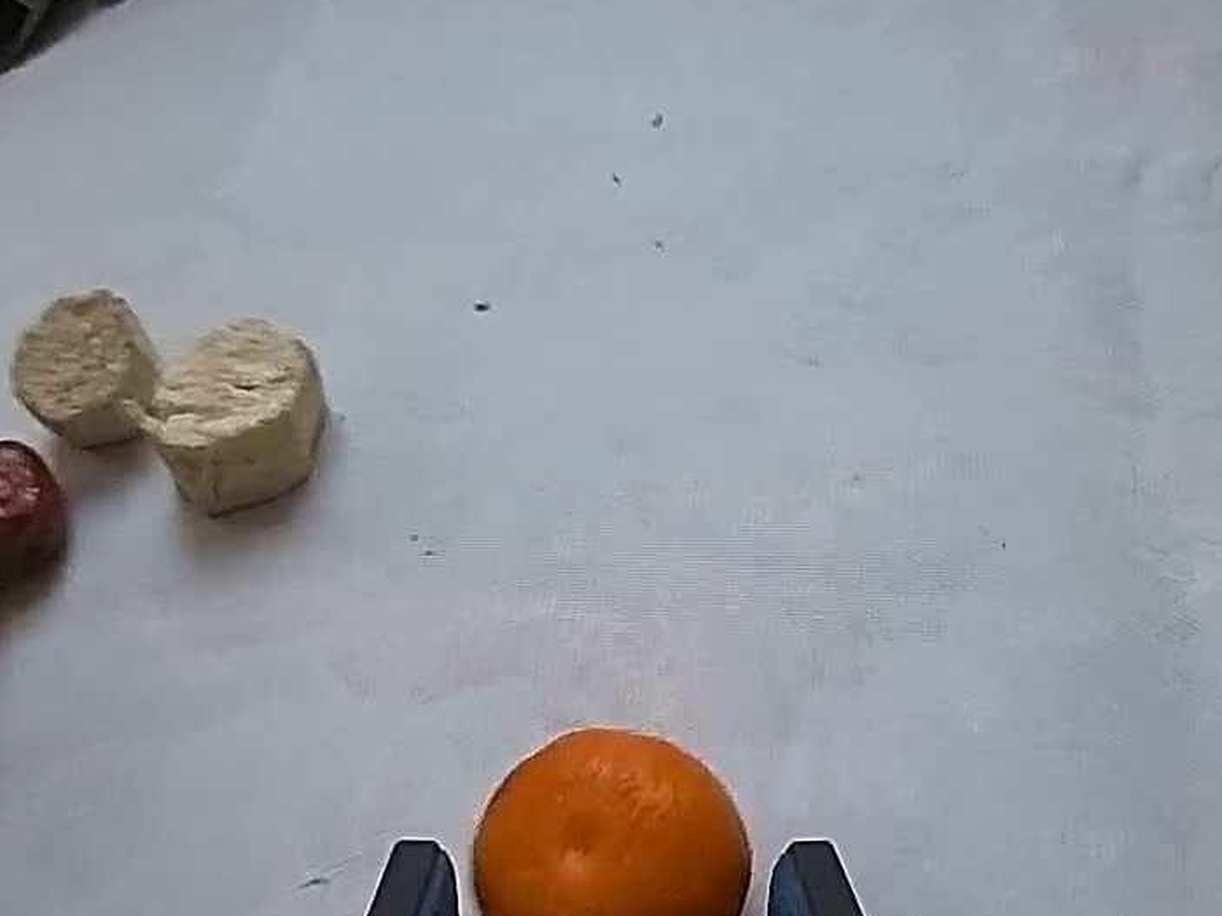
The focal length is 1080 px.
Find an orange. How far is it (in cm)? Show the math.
Position in the image: (614, 894)
Edge pixels: (471, 853), (749, 884)
Apparent span = √((749 − 471)² + (884 − 853)²) = 280 px
Real span ≈ 3.1 cm
Depth = focal length × real span / apparent span = 1080 × 3.1 / 280 = 12.0 cm
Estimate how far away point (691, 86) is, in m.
0.21
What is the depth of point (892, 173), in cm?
18.5
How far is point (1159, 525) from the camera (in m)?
0.14
